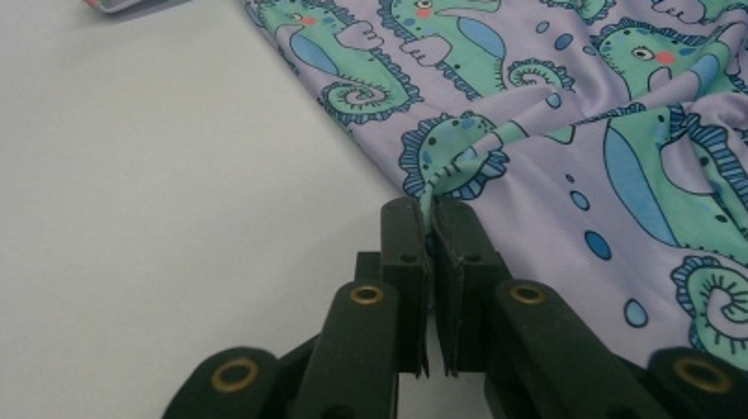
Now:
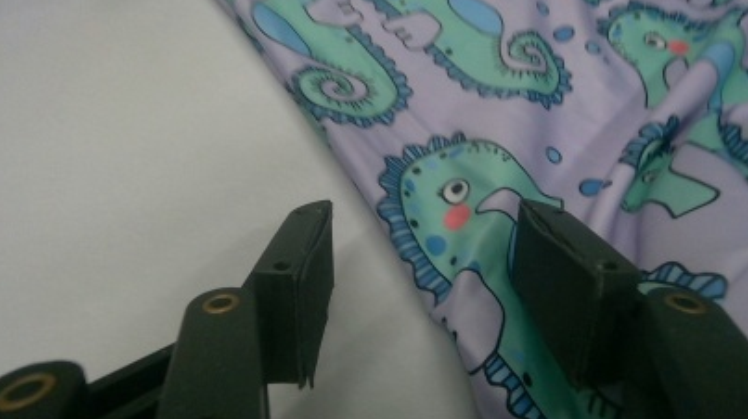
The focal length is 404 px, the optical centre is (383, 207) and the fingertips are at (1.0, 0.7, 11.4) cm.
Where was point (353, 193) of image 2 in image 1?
[383, 180]
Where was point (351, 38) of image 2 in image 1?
[373, 58]
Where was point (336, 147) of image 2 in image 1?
[363, 143]
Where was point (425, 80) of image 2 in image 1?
[435, 89]
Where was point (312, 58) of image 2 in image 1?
[339, 76]
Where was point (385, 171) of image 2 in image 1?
[403, 153]
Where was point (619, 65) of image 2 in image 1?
[606, 74]
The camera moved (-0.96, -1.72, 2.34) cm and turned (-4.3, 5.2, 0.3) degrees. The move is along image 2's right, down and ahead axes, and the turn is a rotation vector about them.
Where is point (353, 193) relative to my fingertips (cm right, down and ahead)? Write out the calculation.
In image 1: (383, 180)
Lens distortion: small
With the camera's turn undone = (383, 180) rotated by (4.3, -5.2, -0.3) degrees = (346, 149)
Parallax in y = 149 − 193 = -44 px
Pixels from centre = 149 − 207 = -58 px
Depth = (focal length × move down − pixels from centre × move ahead) / parallax = (404 × (-1.72) − (-58) × 2.34) / (-44) = (-694.88 − (-135.72)) / (-44) = -559.16 / (-44) = 12.7 cm
Right of the camera = (x − centre x) × depth / focal length = (353 − 383) × 12.7 / 404 = -0.9 cm
Down from the camera = (y − centre y) × depth / focal length = (193 − 207) × 12.7 / 404 = -0.4 cm
From the fingertips = (right, down, depth) − fingertips = (-0.9, -0.4, 12.7) − (1.0, 0.7, 11.4) = (-1.9, -1.1, 1.3) cm
Between the fingers? no
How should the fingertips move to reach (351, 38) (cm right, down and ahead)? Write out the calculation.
In image 1: (373, 58)
Lens distortion: small
With the camera's turn undone = (373, 58) rotated by (4.3, -5.2, -0.3) degrees = (334, 22)
Parallax in x = 334 − 351 = -17 px
Pixels from centre = 334 − 383 = -49 px
Depth = (focal length × move right − pixels from centre × move ahead) / parallax = (404 × (-0.96) − (-49) × 2.34) / (-17) = (-387.84 − (-114.66)) / (-17) = -273.18 / (-17) = 16.1 cm
Right of the camera = (x − centre x) × depth / focal length = (351 − 383) × 16.1 / 404 = -1.3 cm
Down from the camera = (y − centre y) × depth / focal length = (38 − 207) × 16.1 / 404 = -6.7 cm
From the fingertips = (right, down, depth) − fingertips = (-1.3, -6.7, 16.1) − (1.0, 0.7, 11.4) = (-2.3, -7.4, 4.7) cm
Between the fingers? no
